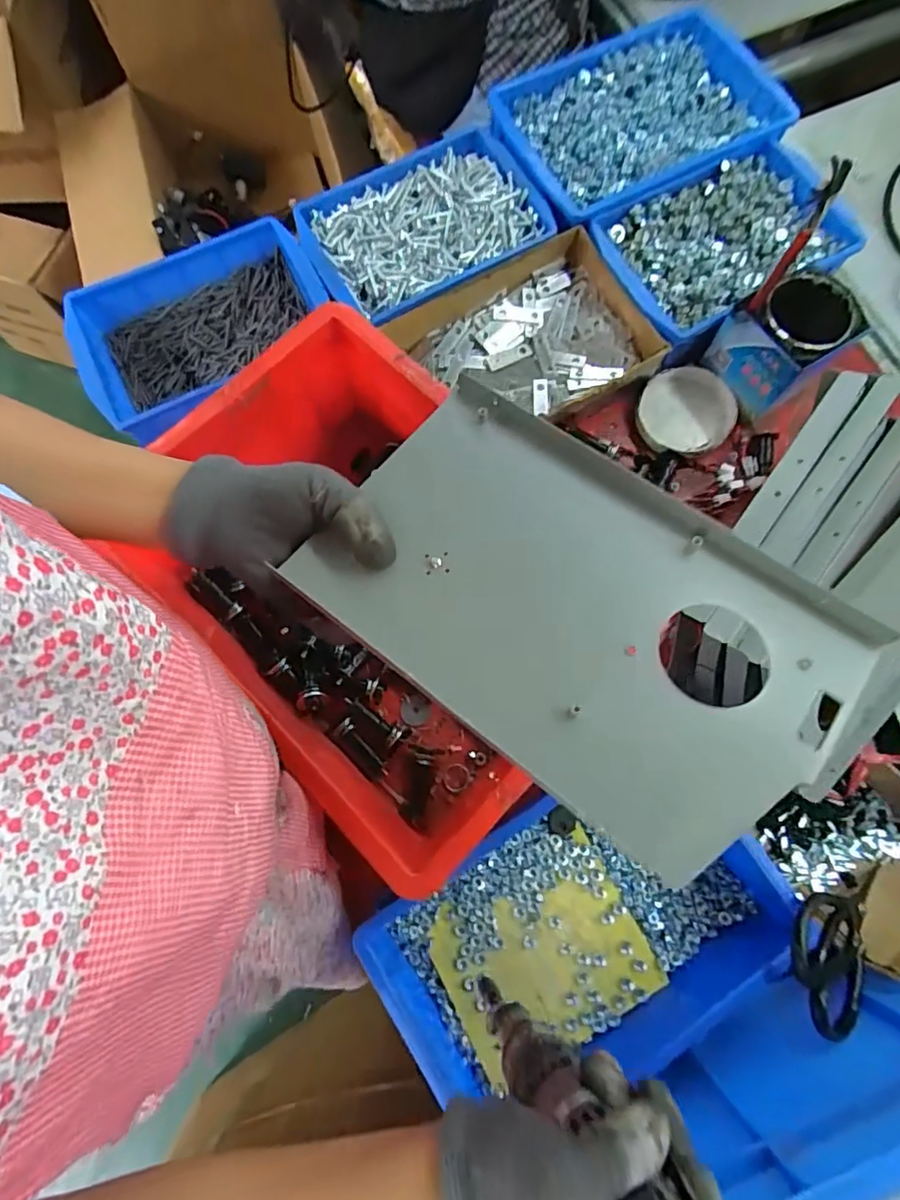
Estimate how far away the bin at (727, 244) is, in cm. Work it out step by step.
Endpoints: (618, 280), (821, 180)
Physical span ≈ 24.6 cm
Span in pixels = sqrt((821 - 618)^2 + (280 - 180)^2) = 226 px
Focal length ≈ 560 px
Depth = focal length * physical span / span in pixels = 560 * 24.6 / 226 = 61.0 cm
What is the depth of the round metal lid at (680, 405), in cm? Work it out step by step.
Endpoints: (635, 410), (738, 410)
Physical span ≈ 11.0 cm
Span in pixels = 738 - 635 = 103 px
Depth = focal length * physical span / span in pixels = 560 * 11.0 / 103 = 59.8 cm
